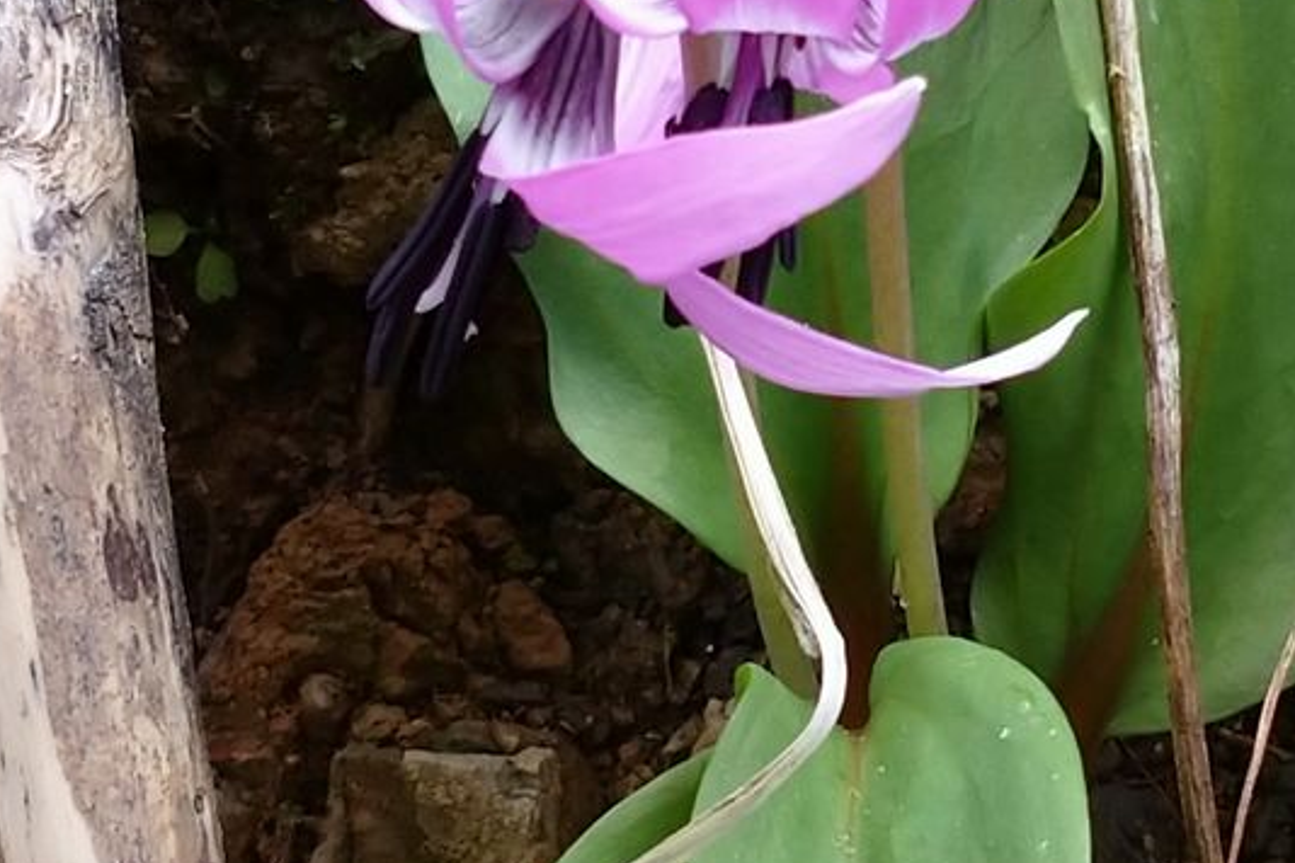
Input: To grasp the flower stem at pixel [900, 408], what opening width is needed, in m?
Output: 0.003 m
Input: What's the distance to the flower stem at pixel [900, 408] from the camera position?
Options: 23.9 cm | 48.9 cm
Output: 23.9 cm
